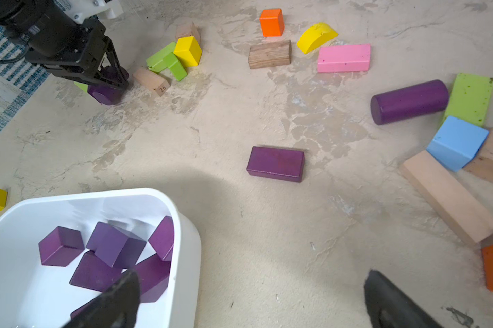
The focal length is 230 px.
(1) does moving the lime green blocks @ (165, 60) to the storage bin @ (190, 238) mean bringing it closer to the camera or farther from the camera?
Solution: closer
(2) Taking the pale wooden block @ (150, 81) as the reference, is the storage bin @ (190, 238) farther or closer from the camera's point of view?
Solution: closer
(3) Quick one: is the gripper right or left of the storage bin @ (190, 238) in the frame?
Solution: right
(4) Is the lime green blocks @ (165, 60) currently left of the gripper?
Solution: yes
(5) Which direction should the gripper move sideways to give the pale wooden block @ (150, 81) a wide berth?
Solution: right
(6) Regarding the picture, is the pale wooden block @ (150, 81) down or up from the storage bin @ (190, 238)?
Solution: up
